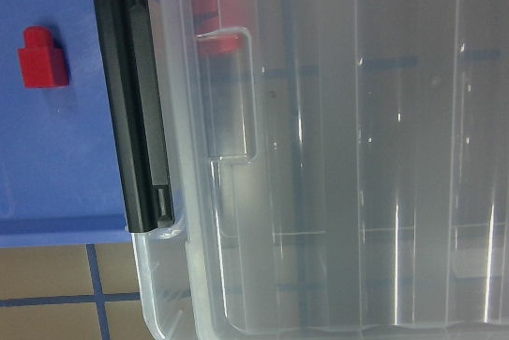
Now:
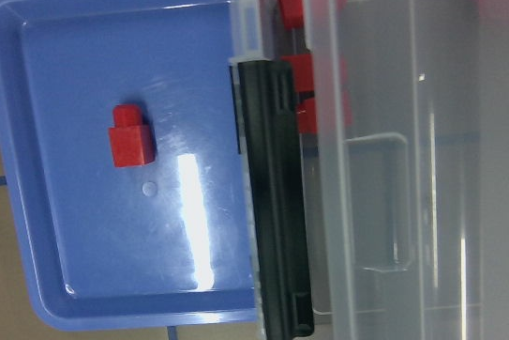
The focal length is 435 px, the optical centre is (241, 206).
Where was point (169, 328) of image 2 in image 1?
[87, 247]
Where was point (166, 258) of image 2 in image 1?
[82, 181]
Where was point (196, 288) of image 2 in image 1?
[111, 210]
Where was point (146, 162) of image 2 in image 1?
[57, 84]
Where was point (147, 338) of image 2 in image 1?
[68, 258]
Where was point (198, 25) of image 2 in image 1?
out of view
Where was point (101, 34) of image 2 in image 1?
out of view
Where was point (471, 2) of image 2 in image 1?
out of view
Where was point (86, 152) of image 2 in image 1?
[3, 76]
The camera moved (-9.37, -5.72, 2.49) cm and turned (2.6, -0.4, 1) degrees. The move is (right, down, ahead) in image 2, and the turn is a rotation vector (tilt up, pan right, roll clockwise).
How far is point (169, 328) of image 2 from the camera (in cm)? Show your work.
Match in image 1: (87, 247)
Lens distortion: small
With the camera's turn undone = (87, 247) rotated by (-2.6, 0.4, -1) degrees = (90, 270)
Parallax in x = 90 - 169 = -79 px
Pixels from centre = 90 - 241 = -151 px
Depth = (focal length * move right - pixels from centre * move ahead) / parallax = (435 * (-9.37) - (-151) * 2.49) / (-79) = (-4075.95 - (-375.99)) / (-79) = -3699.96 / (-79) = 46.8 cm
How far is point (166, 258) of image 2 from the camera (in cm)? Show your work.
Match in image 1: (82, 181)
Lens distortion: small
With the camera's turn undone = (82, 181) rotated by (-2.6, 0.4, -1) degrees = (85, 204)
Parallax in x = 85 - 166 = -81 px
Pixels from centre = 85 - 241 = -156 px
Depth = (focal length * move right - pixels from centre * move ahead) / parallax = (435 * (-9.37) - (-156) * 2.49) / (-81) = (-4075.95 - (-388.44)) / (-81) = -3687.51 / (-81) = 45.5 cm
